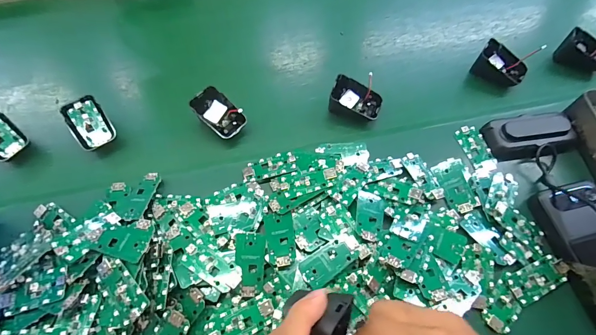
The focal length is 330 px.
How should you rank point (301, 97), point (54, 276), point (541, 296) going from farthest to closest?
1. point (301, 97)
2. point (541, 296)
3. point (54, 276)

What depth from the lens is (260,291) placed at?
1.108 feet

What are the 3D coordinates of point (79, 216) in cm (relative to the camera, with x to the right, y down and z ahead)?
(-24.4, 5.5, 37.5)

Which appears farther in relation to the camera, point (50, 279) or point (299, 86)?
point (299, 86)

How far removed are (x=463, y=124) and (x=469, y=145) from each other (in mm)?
33

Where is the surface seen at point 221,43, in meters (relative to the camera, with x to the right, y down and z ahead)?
(-0.135, -0.219, 0.590)

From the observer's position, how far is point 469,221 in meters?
0.382

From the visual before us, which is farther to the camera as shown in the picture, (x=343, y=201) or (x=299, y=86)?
(x=299, y=86)

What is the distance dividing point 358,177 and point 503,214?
0.166 meters

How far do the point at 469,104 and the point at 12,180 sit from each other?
63.1cm

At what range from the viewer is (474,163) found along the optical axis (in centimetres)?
41.6

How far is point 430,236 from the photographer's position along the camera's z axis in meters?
0.360

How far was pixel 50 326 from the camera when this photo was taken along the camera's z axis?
29.5cm

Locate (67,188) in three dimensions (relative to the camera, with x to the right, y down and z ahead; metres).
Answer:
(-0.284, 0.025, 0.411)

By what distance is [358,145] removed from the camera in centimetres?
42.0

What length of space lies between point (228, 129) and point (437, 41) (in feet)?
1.173

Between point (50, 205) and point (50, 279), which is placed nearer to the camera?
point (50, 279)

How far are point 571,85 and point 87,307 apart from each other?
0.659 meters

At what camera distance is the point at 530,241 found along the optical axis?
37.0cm

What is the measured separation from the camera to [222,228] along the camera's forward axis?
14.17 inches

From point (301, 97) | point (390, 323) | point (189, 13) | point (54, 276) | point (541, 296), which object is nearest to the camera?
point (390, 323)

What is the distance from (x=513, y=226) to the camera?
374 mm

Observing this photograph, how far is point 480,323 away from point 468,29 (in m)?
0.442
